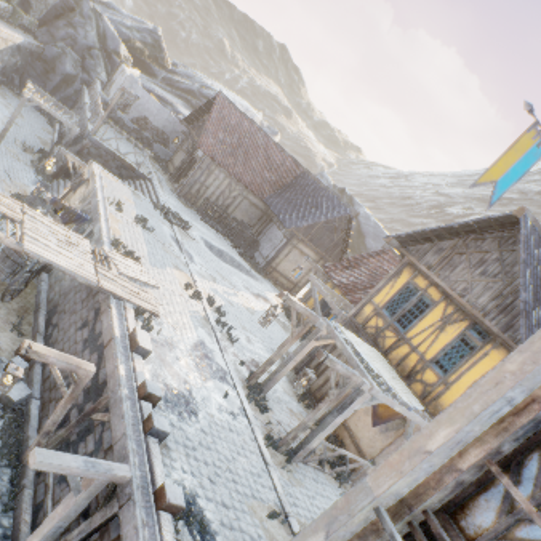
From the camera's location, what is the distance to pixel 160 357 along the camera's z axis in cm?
1273

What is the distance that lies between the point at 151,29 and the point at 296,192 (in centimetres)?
2556

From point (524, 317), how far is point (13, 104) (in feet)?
108

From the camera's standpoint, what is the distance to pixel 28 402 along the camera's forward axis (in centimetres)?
1248

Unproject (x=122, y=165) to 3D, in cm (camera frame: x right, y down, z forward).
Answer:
(-831, -569, 2812)

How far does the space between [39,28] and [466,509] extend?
45.8 m

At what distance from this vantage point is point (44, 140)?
32019mm

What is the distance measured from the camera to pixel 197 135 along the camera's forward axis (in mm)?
32511

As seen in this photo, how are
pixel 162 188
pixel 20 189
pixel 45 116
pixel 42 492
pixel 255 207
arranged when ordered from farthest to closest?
1. pixel 45 116
2. pixel 255 207
3. pixel 162 188
4. pixel 20 189
5. pixel 42 492

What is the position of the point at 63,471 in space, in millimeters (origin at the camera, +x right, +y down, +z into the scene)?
(-3237, 3130, 7414)

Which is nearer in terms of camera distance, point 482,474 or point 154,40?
point 482,474

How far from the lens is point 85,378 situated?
10.0 m

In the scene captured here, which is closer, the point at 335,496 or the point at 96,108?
the point at 335,496

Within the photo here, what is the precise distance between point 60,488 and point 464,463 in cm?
808

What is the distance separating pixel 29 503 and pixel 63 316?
6.29 metres

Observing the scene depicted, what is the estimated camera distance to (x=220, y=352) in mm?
15870

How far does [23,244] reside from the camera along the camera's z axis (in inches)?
467

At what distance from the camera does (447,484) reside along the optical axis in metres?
5.17

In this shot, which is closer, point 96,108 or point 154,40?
point 96,108

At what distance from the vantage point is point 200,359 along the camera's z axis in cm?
1443

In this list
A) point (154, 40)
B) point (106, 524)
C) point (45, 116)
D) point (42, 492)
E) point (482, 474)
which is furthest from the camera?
point (154, 40)

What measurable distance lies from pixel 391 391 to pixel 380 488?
9412 millimetres

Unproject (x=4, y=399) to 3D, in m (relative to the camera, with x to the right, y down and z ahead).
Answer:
(-6.65, 3.21, 11.84)
